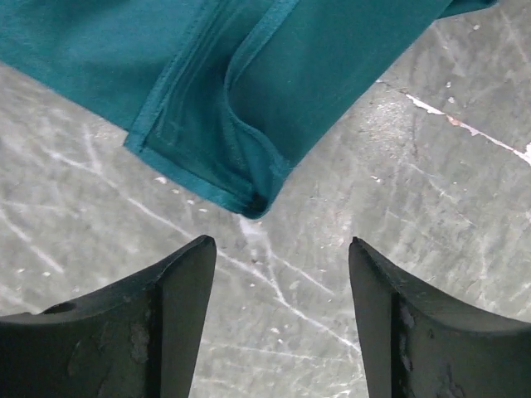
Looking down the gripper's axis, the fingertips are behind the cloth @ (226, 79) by 8 cm.
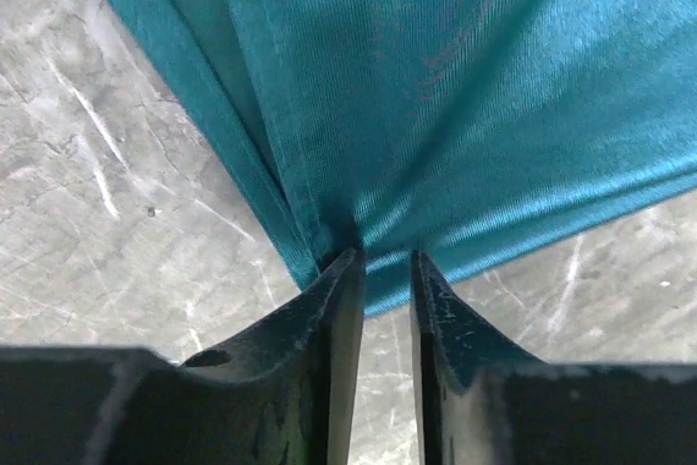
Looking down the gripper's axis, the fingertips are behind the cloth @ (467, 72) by 2 cm.
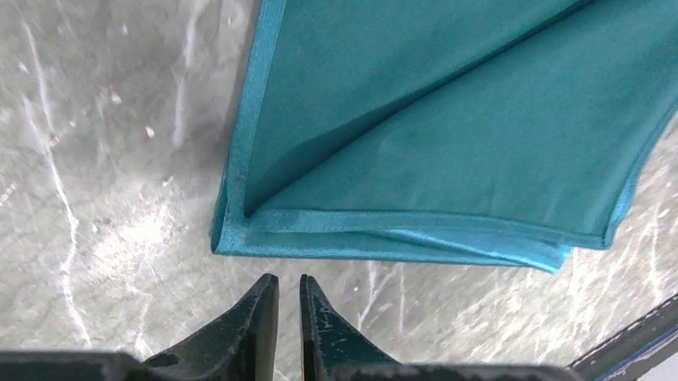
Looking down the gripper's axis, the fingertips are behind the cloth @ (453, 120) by 9 cm.
